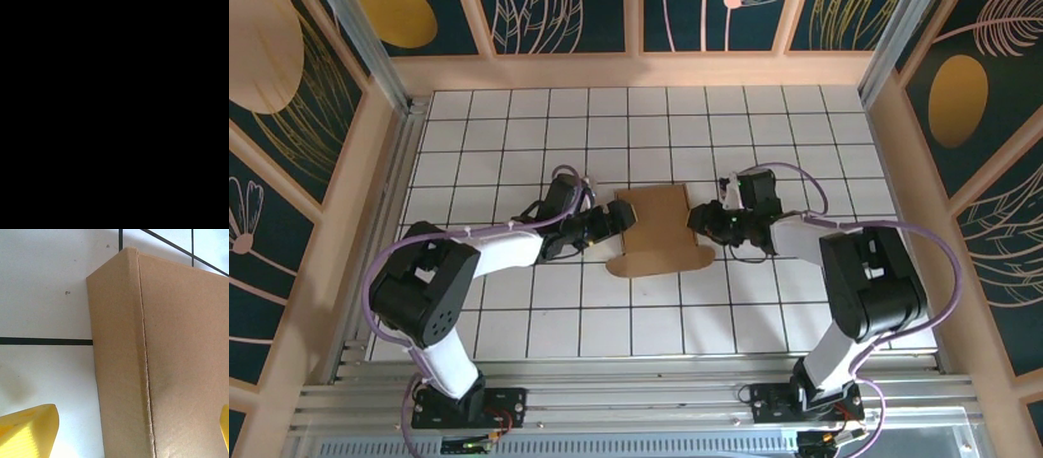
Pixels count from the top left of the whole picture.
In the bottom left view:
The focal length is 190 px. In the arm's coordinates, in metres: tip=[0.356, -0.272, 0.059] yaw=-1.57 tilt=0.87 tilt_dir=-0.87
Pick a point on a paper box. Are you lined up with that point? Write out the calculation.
Paper box: pixel (194, 348)
Where the gripper would land if lowered vertically: (125, 408)
Offset right in the picture ≈ 0.048 m
Offset up in the picture ≈ 0.033 m
Picture right, in the arm's axes = (cos(yaw), sin(yaw)) = (cos(-1.57), sin(-1.57)) = (0.001, -1.000)
Picture up, in the arm's axes = (-sin(yaw), cos(yaw)) = (1.000, 0.001)
Move = offset right × picture right + offset up × picture up = 0.048 × (0.001, -1.000) + 0.033 × (1.000, 0.001) = (0.033, -0.048) m
Goal = tip + move = (0.356, -0.272) + (0.033, -0.048) = (0.389, -0.320) m
Length of the move = √(0.033² + (-0.048)²) = 0.058 m
Lined up (within 0.02 m)? 0.058 ≥ 0.02, so no
